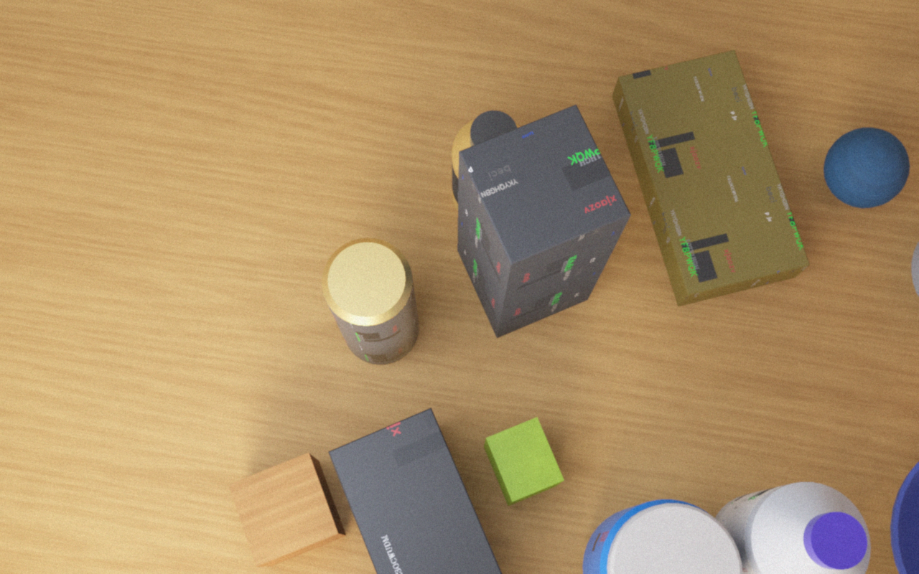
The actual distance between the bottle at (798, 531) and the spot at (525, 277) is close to 205 mm.
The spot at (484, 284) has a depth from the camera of 693 mm.
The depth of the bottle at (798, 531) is 584 mm.
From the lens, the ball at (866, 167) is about 720 mm away.
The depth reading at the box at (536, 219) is 566 mm.
